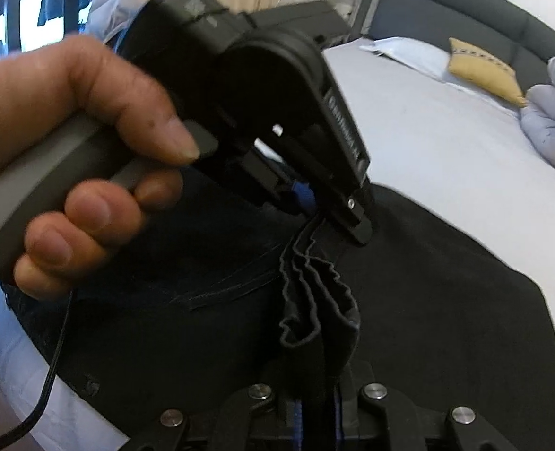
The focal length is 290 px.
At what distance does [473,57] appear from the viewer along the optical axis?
981mm

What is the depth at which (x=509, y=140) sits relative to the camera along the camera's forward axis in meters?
0.64

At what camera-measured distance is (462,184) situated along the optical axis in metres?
0.36

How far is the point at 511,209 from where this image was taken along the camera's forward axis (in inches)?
13.62

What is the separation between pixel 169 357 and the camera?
13.1 centimetres

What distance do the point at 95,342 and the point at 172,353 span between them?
0.05 metres

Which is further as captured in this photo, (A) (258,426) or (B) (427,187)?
(B) (427,187)

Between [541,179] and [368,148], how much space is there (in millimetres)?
524

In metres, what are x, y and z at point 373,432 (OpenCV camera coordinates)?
(0.024, 0.053, 0.058)

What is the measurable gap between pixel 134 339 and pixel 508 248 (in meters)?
0.39

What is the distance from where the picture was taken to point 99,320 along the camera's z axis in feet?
0.47

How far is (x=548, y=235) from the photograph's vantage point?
321 mm

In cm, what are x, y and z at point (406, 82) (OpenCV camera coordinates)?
(39.3, -47.3, 79.2)

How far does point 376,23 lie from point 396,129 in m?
1.45

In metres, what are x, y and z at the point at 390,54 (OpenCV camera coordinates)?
(0.491, -0.823, 1.126)

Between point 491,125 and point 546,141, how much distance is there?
0.22 metres

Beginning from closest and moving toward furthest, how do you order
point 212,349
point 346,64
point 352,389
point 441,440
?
point 441,440 → point 352,389 → point 212,349 → point 346,64

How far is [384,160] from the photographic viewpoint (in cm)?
36.8

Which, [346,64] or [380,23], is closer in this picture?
[346,64]

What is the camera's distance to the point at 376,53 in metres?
1.15

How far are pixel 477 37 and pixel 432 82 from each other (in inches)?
31.98

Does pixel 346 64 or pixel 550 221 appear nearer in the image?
pixel 550 221

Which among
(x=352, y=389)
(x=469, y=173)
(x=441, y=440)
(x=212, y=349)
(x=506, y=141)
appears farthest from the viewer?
(x=506, y=141)
